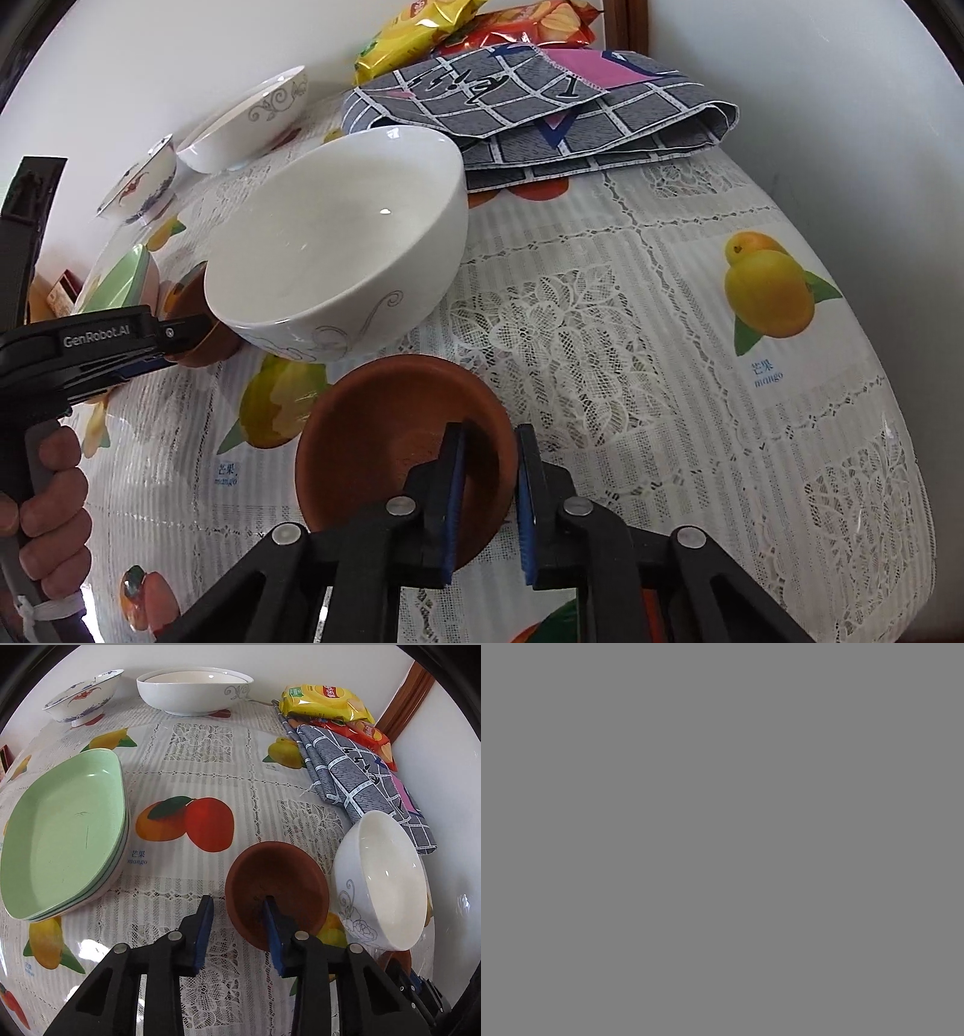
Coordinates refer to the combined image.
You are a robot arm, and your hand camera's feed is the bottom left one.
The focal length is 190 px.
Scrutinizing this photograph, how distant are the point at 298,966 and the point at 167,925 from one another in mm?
89

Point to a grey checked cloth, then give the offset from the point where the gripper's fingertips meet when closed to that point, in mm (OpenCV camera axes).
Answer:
[358, 781], offset (127, -112, 23)

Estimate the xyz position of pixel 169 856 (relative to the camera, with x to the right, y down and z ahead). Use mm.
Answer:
(-52, 1, 134)

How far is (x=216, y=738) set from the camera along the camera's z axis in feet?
0.660

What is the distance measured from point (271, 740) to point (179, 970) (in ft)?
0.878

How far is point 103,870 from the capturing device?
80 millimetres

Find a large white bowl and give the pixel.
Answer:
(195, 693)

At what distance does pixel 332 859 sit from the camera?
0.167 m

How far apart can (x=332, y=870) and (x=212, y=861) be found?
0.318 ft

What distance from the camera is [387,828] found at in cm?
13.4

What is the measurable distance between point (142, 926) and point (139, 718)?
0.298 meters

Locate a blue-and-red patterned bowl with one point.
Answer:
(81, 699)

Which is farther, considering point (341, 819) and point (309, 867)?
point (341, 819)

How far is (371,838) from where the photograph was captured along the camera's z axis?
136 mm

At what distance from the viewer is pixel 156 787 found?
15.6 cm

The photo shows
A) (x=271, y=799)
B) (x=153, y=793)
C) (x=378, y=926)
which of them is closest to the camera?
(x=378, y=926)

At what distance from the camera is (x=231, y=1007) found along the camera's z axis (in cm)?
9.7

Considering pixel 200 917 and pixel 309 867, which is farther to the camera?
pixel 309 867

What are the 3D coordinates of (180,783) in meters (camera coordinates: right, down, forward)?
(-0.055, -0.069, 0.164)

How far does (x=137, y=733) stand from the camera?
0.177 metres
